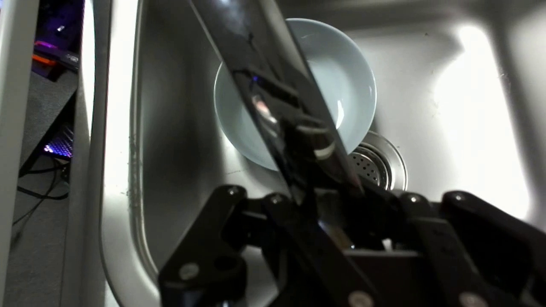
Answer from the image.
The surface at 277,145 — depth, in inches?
5.2 in
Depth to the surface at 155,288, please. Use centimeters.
7.8 cm
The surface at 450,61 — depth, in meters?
0.413 m
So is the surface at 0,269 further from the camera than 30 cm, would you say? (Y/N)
N
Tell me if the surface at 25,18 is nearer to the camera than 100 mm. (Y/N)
N
